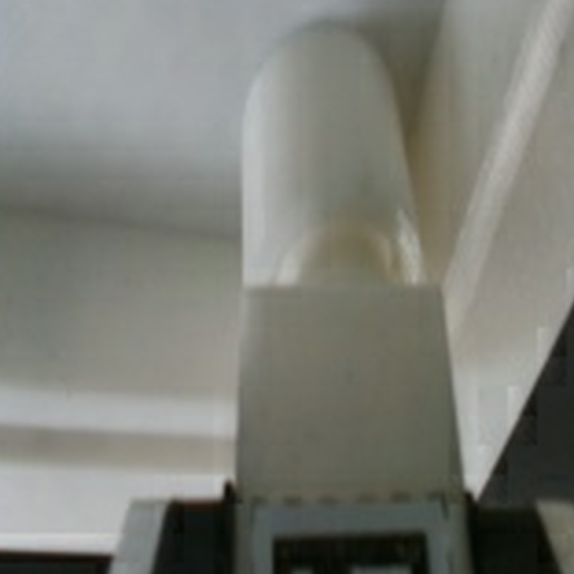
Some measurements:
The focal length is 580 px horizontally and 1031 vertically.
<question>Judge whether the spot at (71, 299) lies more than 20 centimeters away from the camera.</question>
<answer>No.</answer>
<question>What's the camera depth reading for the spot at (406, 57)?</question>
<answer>11.6 centimeters.</answer>
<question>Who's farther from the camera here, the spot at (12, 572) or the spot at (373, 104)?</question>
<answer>The spot at (12, 572).</answer>
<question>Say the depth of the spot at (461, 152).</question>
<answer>10.1 centimeters.</answer>
